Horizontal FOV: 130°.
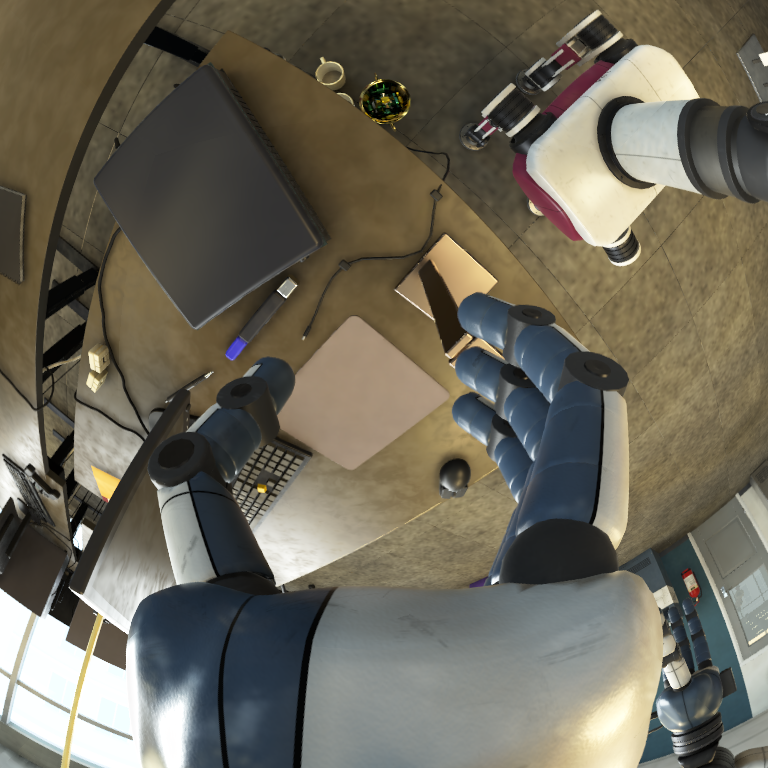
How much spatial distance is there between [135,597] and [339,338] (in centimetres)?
47.3

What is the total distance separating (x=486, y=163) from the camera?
915 millimetres

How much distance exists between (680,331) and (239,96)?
1945 millimetres

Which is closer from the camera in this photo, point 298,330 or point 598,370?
point 598,370

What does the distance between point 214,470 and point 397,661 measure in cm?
8.3

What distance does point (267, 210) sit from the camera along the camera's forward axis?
31.4cm

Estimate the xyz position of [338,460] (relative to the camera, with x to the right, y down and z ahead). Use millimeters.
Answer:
(-84, 142, 613)

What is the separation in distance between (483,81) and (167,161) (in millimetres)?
1029

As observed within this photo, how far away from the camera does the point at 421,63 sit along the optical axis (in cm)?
71.7

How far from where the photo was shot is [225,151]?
0.889ft

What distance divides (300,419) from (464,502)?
165.9cm

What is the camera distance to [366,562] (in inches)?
95.35

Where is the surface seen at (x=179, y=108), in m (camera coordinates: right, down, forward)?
(-0.222, -0.300, 0.232)

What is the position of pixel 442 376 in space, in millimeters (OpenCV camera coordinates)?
(89, -11, 509)

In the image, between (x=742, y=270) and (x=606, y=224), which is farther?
(x=742, y=270)

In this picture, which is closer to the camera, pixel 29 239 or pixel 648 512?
pixel 29 239

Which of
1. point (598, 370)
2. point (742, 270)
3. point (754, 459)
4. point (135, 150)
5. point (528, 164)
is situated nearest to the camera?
point (598, 370)

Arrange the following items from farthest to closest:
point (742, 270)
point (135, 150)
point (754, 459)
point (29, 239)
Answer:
1. point (754, 459)
2. point (742, 270)
3. point (29, 239)
4. point (135, 150)

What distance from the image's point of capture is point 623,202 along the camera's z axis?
48.9 centimetres

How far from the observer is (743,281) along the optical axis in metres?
1.037

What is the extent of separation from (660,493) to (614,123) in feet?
9.663

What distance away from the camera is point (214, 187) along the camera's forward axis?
293 millimetres

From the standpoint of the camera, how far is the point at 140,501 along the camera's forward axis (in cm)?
30.2
